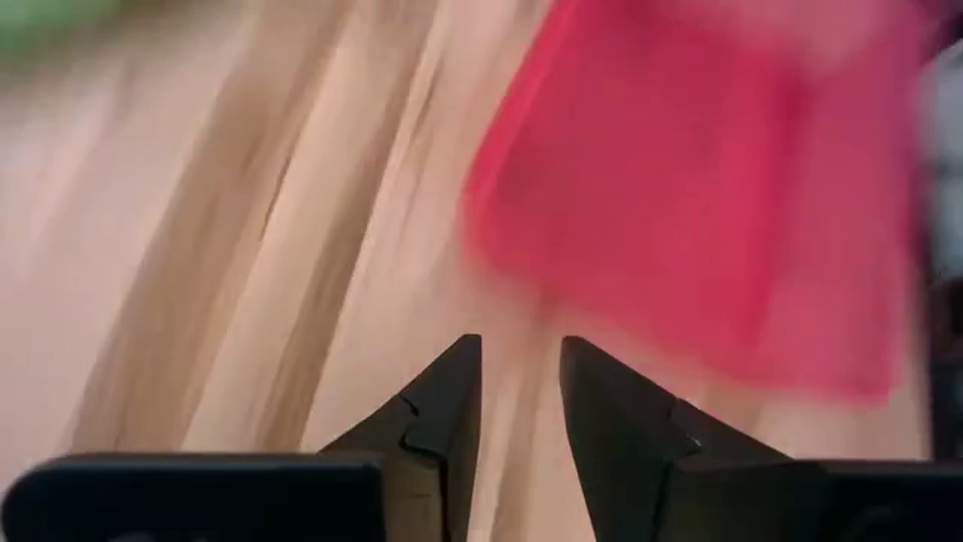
Q1. What lateral offset do the fingertips have to make up to be aligned with the blurred basket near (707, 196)?
A) left 10.7 centimeters B) right 10.7 centimeters
A1. B

Q2. If we only count the gripper's forward direction, how far is the blurred basket from the fingertips?
A) 3.7 centimeters B) 1.8 centimeters C) 7.7 centimeters D) 16.0 centimeters
A2. D

Q3. vertical distance from gripper axis to the blurred basket (tool frame)?
A3. up 0.6 centimeters

